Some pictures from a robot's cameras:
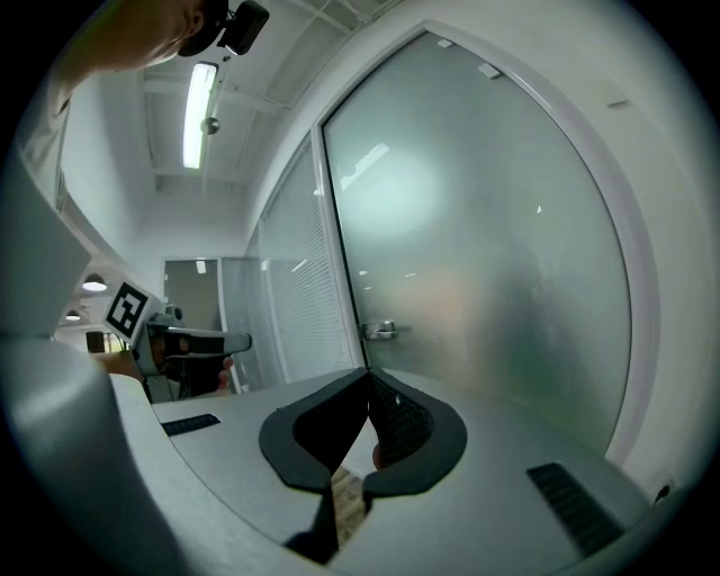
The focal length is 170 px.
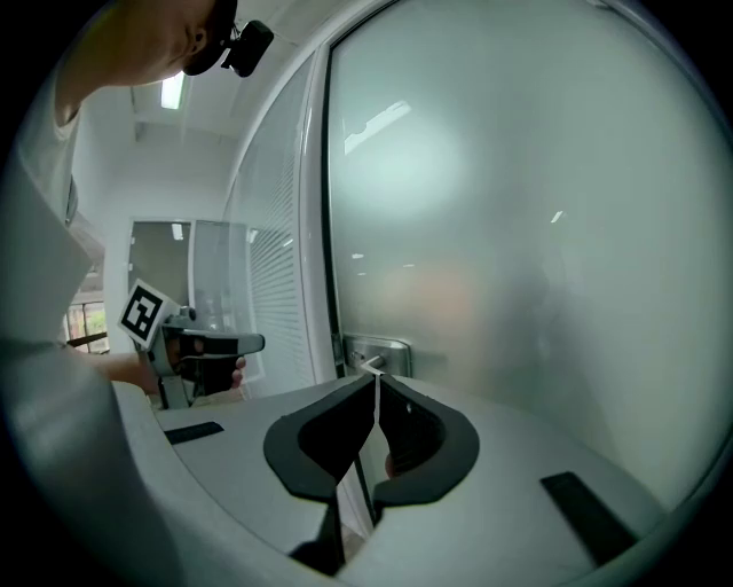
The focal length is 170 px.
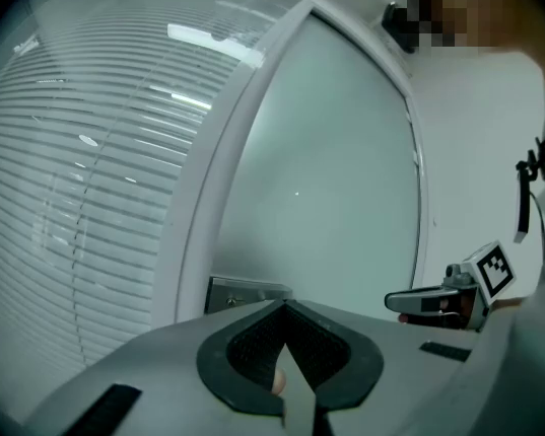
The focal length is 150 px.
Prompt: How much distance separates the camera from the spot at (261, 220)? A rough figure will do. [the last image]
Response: about 11 inches

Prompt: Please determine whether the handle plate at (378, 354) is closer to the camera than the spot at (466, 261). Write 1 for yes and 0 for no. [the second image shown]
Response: 0

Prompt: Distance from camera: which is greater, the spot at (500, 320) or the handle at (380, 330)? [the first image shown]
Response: the handle at (380, 330)

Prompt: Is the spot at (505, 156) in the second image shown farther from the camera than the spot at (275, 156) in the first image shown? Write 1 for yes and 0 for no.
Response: 0

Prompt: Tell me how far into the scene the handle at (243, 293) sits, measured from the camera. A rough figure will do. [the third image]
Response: about 10 inches

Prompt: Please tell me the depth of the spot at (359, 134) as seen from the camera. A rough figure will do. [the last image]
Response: about 16 inches

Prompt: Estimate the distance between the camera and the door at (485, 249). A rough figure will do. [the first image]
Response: about 16 inches

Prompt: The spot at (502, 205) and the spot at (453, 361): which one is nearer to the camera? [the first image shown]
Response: the spot at (502, 205)

